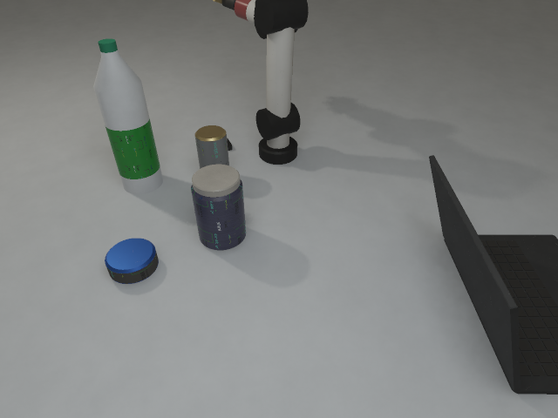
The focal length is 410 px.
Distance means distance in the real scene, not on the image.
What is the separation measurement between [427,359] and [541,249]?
0.334m

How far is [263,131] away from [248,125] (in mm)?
200

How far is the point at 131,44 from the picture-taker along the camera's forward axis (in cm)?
170.9

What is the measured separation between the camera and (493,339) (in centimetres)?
57.8

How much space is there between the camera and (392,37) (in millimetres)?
1761

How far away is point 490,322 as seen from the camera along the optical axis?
56.1cm

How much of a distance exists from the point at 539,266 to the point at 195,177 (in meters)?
0.610

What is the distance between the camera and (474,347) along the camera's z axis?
598mm

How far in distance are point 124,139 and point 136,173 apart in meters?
0.082

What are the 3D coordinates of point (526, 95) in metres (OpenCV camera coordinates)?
(0.774, -0.357, 1.289)

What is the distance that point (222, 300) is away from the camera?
667 millimetres

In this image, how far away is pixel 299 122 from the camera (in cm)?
94.8

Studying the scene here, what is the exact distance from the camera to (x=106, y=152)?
103.0 centimetres

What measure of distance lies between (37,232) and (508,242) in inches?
35.21

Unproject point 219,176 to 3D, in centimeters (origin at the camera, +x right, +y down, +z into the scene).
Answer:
(-10.3, -5.6, 70.0)

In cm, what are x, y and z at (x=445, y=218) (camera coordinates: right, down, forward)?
(27.7, 1.5, 68.7)

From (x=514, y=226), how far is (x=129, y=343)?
0.731 m

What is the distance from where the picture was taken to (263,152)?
0.975m
